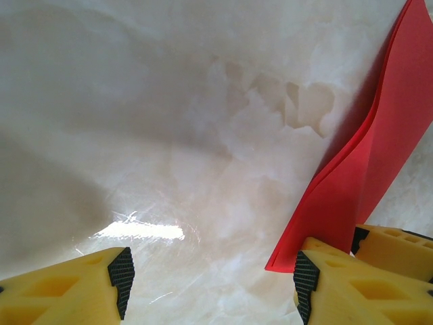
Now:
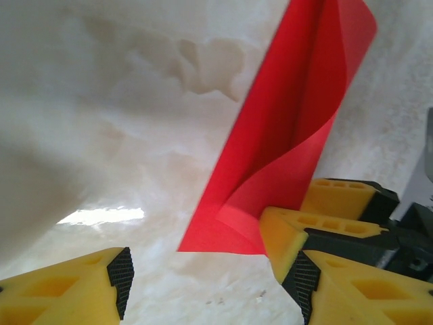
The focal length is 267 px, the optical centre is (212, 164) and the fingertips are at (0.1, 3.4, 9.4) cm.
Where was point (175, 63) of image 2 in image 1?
[281, 101]
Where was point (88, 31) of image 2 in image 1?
[225, 73]
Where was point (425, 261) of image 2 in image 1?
out of view
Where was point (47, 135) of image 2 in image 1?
[181, 155]
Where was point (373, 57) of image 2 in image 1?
out of view
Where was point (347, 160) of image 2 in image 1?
[415, 206]
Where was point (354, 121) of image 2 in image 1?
[427, 167]
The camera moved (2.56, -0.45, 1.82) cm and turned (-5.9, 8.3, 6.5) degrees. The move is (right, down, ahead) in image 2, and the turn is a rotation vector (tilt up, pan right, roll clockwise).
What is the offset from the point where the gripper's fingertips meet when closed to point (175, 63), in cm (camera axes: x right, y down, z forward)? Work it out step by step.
Same point in image 1: (281, 101)
Lens distortion: small
Corrected for the turn = (281, 101) rotated by (5.9, -8.3, -6.5) degrees = (233, 68)
Shift in x = 233 - 175 = 58 px
Pixels from centre = 233 - 212 = 21 px
Depth = (focal length × move right - pixels from centre × move ahead) / shift = (267 × 2.56 - 21 × 1.82) / 58 = (683.52 - 38.22) / 58 = 645.3 / 58 = 11.1 cm
Right of the camera = (x - centre x) × depth / focal length = (175 - 212) × 11.1 / 267 = -1.5 cm
Down from the camera = (y - centre y) × depth / focal length = (63 - 164) × 11.1 / 267 = -4.2 cm
From the fingertips = (right, down, depth) - fingertips = (-1.5, -4.2, 11.1) - (0.1, 3.4, 9.4) = (-1.6, -7.6, 1.7) cm
Between the fingers? no
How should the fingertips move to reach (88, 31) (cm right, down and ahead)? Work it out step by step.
Same point in image 1: (225, 73)
Lens distortion: small
Corrected for the turn = (225, 73) rotated by (5.9, -8.3, -6.5) degrees = (173, 42)
Shift in x = 173 - 88 = 85 px
Pixels from centre = 173 - 212 = -39 px
Depth = (focal length × move right - pixels from centre × move ahead) / shift = (267 × 2.56 - (-39) × 1.82) / 85 = (683.52 - (-70.98)) / 85 = 754.5 / 85 = 8.9 cm
Right of the camera = (x - centre x) × depth / focal length = (88 - 212) × 8.9 / 267 = -4.1 cm
Down from the camera = (y - centre y) × depth / focal length = (31 - 164) × 8.9 / 267 = -4.4 cm
From the fingertips = (right, down, depth) - fingertips = (-4.1, -4.4, 8.9) - (0.1, 3.4, 9.4) = (-4.2, -7.8, -0.5) cm
Between the fingers? no
